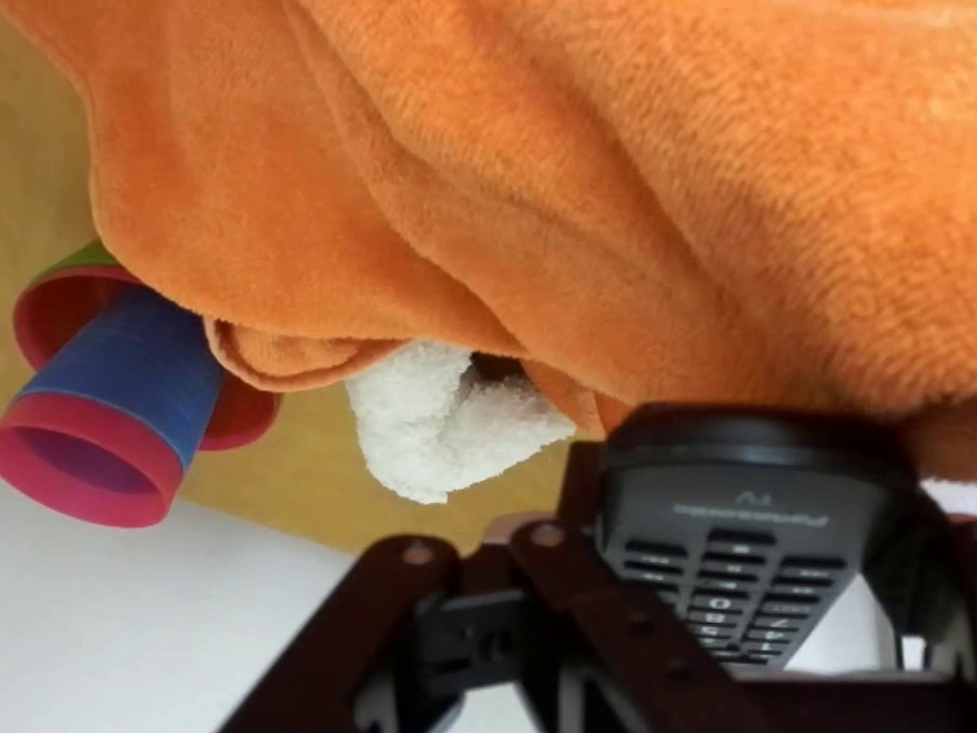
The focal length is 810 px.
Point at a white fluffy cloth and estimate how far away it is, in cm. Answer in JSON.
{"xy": [447, 425], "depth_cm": 37.1}
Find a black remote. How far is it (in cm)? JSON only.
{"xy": [732, 499], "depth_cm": 13.1}
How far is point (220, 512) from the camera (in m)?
0.600
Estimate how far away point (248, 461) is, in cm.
52.4
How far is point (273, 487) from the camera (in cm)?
54.3
